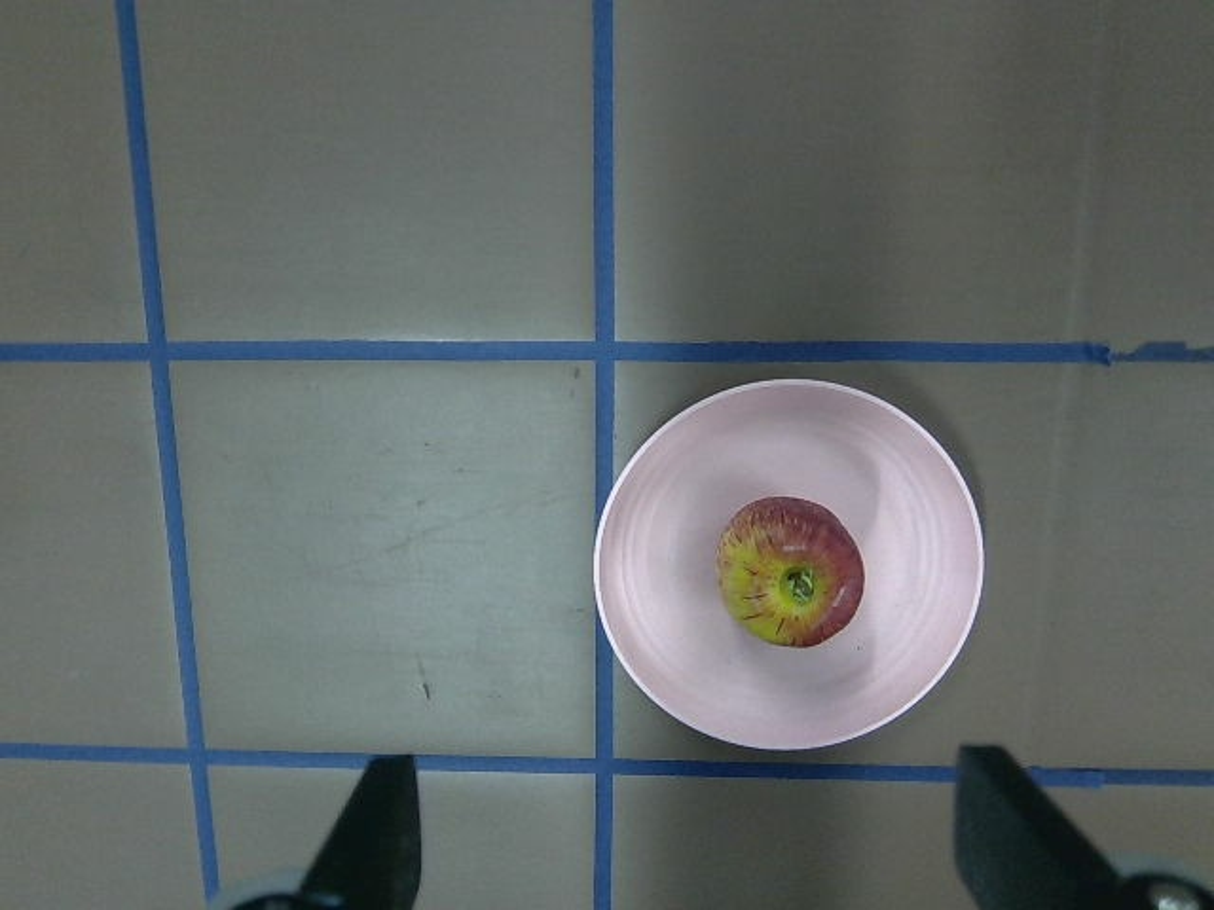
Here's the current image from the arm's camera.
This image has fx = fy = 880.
### If we cropped this photo down to only its right half, would the apple still be in it?
1) yes
2) no
1

### Suppose the photo fades out column by column, beginning on the left. Is the apple gone before the middle of the picture?
1) yes
2) no
2

